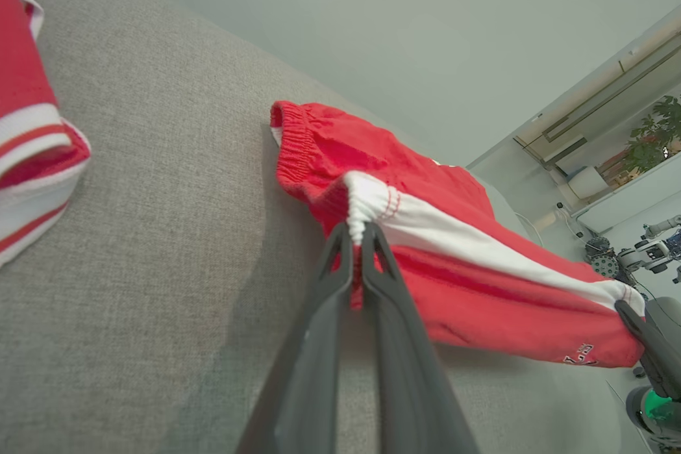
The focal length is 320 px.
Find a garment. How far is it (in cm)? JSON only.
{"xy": [508, 299], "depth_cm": 18.8}
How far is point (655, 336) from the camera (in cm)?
24.7
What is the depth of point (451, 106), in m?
0.723
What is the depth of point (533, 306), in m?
0.203
